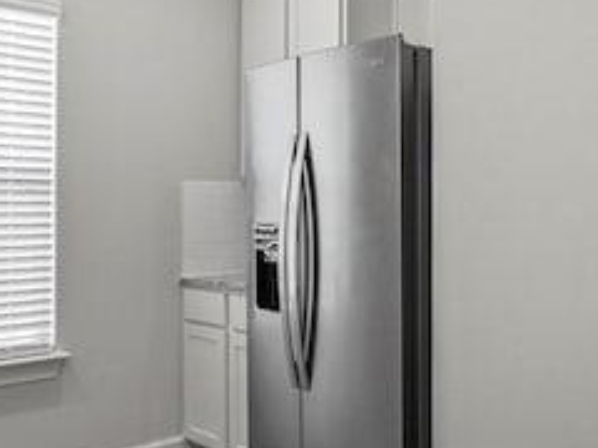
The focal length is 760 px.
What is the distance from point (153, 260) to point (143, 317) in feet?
0.92

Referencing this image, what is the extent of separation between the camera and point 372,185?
2.46 metres

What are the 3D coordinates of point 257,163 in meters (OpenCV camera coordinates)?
(-0.14, -0.24, 3.09)

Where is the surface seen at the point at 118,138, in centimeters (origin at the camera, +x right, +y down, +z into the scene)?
(-82, -42, 393)

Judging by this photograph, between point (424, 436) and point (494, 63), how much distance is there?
46.5 inches

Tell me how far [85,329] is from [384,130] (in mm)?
2047

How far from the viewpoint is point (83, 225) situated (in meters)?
3.84

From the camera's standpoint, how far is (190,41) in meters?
4.13

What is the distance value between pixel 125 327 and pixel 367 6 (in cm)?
193

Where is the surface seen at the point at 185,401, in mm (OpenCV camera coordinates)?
(-525, 888, 4104)

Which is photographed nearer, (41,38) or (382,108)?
(382,108)

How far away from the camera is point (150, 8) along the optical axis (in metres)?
4.01

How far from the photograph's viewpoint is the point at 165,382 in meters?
4.08

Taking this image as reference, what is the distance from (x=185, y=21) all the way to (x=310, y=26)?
2.36 ft

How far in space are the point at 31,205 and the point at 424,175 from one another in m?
2.03

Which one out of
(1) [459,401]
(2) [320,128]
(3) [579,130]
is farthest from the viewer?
(2) [320,128]

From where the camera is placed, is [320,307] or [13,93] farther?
[13,93]

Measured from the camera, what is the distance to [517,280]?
2043 millimetres

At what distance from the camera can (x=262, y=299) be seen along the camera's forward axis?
3.05 meters

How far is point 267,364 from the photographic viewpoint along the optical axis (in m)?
3.04

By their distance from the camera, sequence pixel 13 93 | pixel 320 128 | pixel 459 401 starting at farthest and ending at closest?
pixel 13 93, pixel 320 128, pixel 459 401

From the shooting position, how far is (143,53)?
3.99m

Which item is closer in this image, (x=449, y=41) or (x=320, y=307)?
(x=449, y=41)
